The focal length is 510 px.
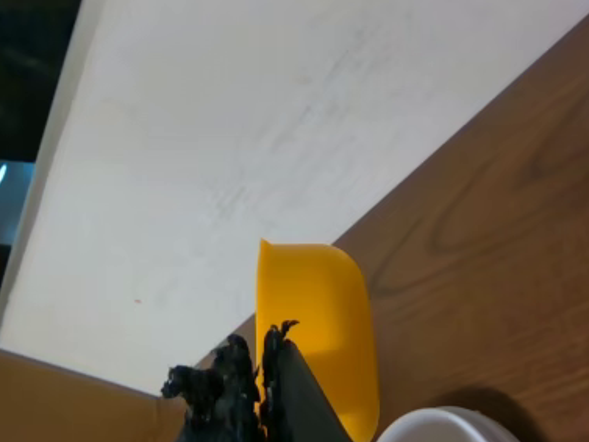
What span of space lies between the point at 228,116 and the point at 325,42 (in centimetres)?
12.3

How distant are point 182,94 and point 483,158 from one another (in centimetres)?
29.0

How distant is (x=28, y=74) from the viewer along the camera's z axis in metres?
0.54

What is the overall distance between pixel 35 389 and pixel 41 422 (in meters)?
0.06

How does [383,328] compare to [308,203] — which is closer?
[383,328]

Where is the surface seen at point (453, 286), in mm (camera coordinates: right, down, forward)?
(132, 54, 441)

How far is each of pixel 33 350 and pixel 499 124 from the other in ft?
2.93

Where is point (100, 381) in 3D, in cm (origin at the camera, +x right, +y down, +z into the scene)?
(-39.6, 32.9, 101.0)

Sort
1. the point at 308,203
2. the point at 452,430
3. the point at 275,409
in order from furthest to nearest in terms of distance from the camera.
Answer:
the point at 308,203
the point at 452,430
the point at 275,409

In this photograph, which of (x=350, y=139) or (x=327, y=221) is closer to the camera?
(x=350, y=139)

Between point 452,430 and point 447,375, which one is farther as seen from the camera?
point 447,375

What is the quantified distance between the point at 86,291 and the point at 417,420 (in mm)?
582

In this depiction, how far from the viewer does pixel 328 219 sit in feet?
2.02

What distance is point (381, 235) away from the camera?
563mm

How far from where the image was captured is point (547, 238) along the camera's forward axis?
38.1 cm

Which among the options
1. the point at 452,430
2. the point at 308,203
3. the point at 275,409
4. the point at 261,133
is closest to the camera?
the point at 275,409

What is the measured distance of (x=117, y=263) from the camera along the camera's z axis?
708mm

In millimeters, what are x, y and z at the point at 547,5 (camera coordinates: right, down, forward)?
(206, -177, 428)

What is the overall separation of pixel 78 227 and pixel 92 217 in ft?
0.11

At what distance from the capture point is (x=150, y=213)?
62.6cm

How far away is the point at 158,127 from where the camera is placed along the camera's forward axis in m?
0.52

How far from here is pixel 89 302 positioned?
79.3 cm

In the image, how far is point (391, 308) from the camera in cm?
50.2
